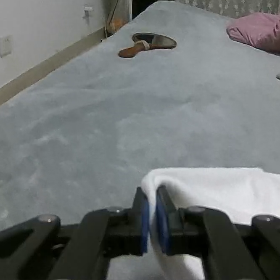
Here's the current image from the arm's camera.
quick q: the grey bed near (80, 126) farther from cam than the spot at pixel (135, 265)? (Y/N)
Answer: Y
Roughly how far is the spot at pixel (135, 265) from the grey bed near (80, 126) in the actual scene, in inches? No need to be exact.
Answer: 9 inches
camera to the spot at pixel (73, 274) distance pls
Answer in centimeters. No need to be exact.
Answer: 6 centimeters
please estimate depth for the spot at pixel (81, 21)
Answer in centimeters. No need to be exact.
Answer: 200 centimeters
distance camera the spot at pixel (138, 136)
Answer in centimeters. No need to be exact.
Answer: 43 centimeters
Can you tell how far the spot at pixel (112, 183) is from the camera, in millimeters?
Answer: 346 millimeters
